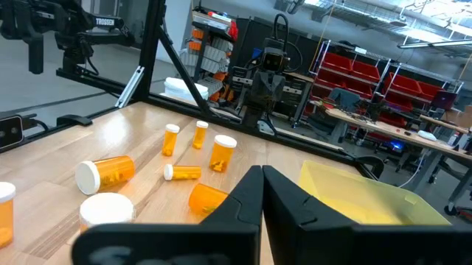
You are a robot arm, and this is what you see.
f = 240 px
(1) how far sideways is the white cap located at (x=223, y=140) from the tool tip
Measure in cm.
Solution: left: 3.7
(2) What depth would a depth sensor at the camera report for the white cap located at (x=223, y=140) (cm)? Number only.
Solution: 47.2
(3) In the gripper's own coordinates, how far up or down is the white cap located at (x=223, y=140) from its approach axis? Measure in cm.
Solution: down: 12.2
